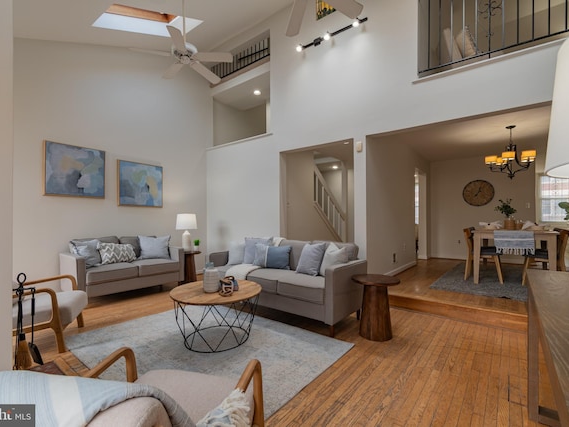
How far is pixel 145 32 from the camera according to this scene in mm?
4395

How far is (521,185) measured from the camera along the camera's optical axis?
6172mm

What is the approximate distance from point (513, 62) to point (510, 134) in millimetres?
2498

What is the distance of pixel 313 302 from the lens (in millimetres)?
2881

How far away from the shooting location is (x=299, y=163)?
534 centimetres

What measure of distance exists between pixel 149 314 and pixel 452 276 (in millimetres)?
4669

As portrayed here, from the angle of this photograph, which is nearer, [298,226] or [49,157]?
[49,157]

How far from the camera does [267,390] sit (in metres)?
1.94

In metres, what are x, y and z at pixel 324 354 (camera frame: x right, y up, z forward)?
(0.35, -1.22, 2.44)

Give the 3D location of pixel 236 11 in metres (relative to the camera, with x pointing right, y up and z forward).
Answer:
(-0.77, 3.23, 4.51)

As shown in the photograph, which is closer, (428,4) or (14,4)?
(14,4)

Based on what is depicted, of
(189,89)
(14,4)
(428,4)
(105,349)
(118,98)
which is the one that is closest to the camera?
(105,349)

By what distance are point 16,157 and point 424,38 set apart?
18.4 ft

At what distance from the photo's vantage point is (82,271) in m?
3.65

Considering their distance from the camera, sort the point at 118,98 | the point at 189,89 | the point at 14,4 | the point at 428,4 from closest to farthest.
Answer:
1. the point at 14,4
2. the point at 428,4
3. the point at 118,98
4. the point at 189,89

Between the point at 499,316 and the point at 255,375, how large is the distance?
2.98 meters

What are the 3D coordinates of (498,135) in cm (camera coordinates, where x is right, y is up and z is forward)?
(374, 136, 490)

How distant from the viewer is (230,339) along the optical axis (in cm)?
274

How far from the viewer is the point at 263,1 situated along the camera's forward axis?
4380 millimetres

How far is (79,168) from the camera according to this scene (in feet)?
14.0

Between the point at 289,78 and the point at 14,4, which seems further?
the point at 289,78

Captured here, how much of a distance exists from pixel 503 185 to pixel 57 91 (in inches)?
339

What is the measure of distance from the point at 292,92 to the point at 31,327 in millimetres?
4289
